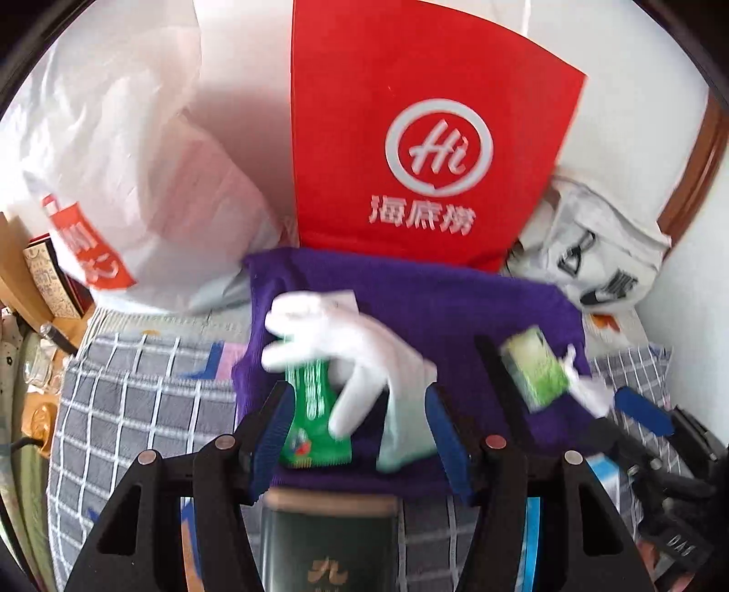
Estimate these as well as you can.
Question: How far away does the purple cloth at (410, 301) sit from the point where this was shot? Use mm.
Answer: 278mm

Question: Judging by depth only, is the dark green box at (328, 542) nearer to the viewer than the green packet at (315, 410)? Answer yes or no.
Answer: yes

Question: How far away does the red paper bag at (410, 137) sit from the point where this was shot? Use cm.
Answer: 17.2cm

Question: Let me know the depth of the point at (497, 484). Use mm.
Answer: 56mm

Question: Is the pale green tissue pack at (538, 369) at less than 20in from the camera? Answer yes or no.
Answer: yes

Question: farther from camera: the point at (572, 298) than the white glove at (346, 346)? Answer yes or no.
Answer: yes

